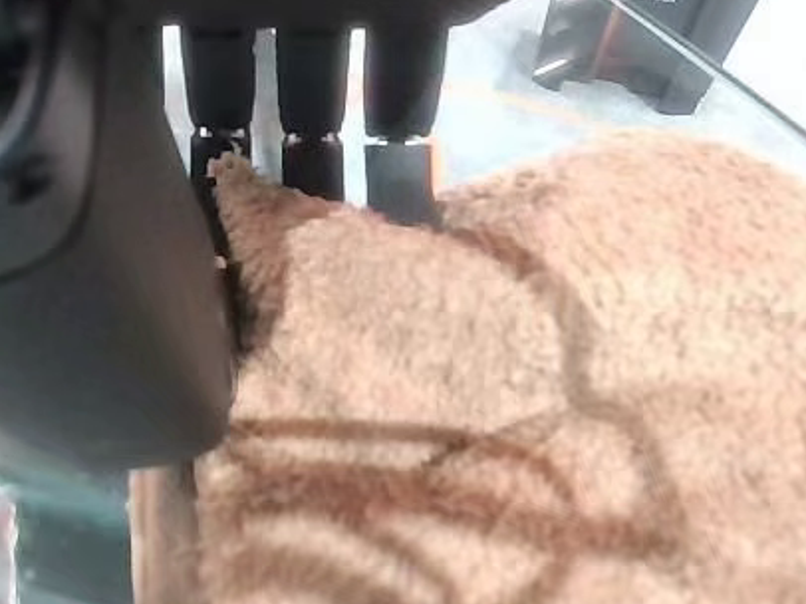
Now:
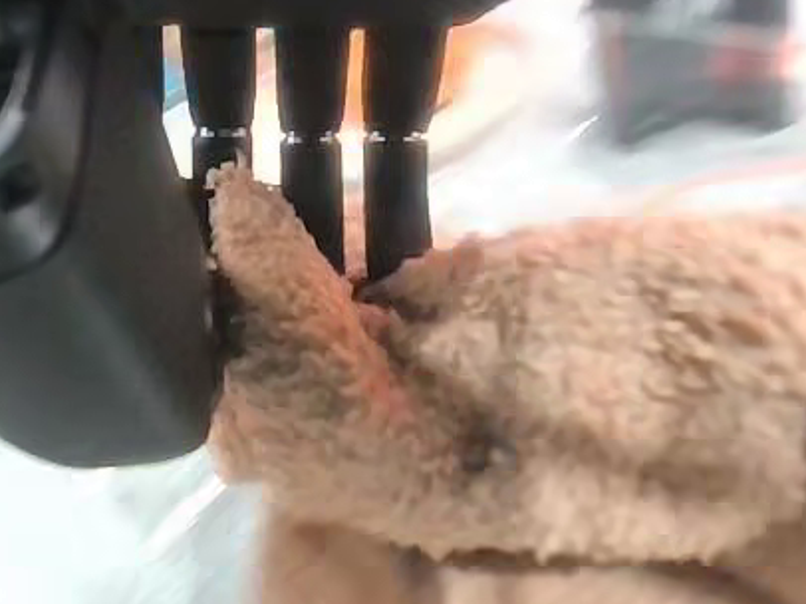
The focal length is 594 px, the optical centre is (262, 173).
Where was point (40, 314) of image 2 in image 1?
on the gripper
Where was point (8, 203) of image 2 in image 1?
on the gripper
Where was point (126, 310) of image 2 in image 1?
on the gripper
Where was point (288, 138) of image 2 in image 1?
on the gripper
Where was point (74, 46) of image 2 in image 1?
on the gripper
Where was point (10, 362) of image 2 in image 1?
on the gripper
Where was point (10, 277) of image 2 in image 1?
on the gripper
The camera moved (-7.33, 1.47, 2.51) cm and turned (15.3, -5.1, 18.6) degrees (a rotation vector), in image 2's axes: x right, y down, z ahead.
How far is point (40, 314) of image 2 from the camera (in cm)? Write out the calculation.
Same point in image 1: it moves with the camera, so can't triangulate
Depth ≈ 6.1 cm
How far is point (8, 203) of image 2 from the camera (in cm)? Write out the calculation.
Same point in image 1: it moves with the camera, so can't triangulate
Depth ≈ 5.4 cm
